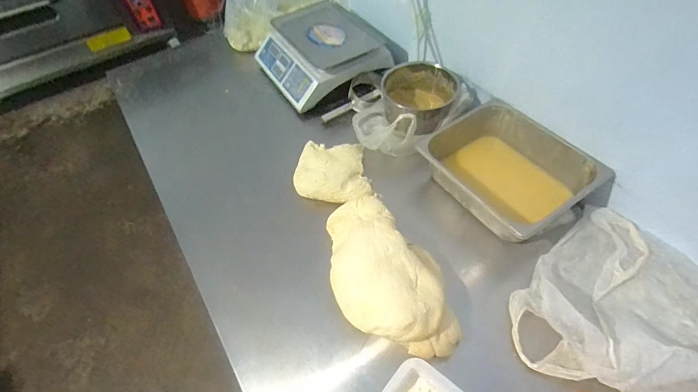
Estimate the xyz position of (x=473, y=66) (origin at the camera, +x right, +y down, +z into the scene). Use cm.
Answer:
(32.3, -33.6, 95.7)

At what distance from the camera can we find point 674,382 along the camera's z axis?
1.799 feet

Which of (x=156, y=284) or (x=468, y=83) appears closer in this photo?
(x=468, y=83)

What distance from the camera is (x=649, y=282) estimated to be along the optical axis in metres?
0.690

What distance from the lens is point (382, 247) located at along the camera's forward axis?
716 millimetres

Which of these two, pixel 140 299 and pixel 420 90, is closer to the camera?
pixel 420 90

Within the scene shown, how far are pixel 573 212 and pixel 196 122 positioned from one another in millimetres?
1019

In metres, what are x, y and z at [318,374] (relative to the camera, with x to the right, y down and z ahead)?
(-0.056, 0.335, 0.691)

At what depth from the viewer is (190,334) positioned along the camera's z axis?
154.3 centimetres

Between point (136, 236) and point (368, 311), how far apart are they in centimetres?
158.5

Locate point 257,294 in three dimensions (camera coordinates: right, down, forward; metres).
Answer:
(-0.186, 0.203, 0.763)

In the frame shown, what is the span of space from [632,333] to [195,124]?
3.736 feet

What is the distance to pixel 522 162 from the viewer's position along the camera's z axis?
903mm

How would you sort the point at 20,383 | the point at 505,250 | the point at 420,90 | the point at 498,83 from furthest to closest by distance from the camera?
the point at 20,383, the point at 420,90, the point at 498,83, the point at 505,250

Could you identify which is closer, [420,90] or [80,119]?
[420,90]

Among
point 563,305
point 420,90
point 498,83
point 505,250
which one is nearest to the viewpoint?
point 563,305

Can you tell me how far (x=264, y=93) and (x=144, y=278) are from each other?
110.8 centimetres

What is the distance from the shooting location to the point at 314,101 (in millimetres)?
1074

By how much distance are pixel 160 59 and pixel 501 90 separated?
1.120 metres

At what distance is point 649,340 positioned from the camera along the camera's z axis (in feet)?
1.899

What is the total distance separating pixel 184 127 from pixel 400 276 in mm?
789

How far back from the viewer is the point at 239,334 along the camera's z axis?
0.716 metres

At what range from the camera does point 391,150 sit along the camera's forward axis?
95.5 centimetres
